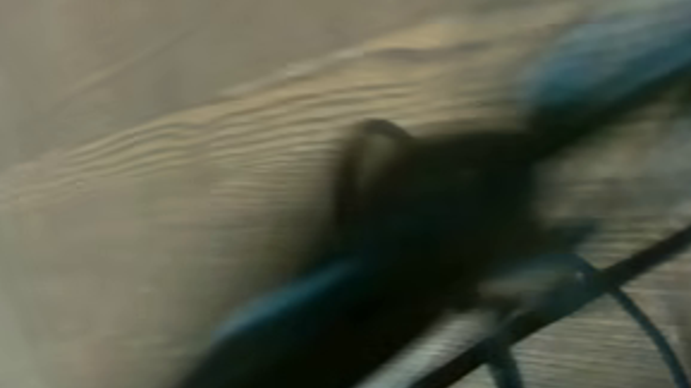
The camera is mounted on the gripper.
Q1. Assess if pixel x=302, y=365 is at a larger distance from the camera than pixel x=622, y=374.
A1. Yes

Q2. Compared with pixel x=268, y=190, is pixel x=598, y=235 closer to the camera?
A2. Yes

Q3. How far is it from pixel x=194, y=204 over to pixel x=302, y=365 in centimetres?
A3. ~13.0 centimetres

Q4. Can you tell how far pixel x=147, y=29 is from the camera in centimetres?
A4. ~49.0 centimetres

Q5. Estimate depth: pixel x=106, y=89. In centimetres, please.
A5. ~56.3 centimetres

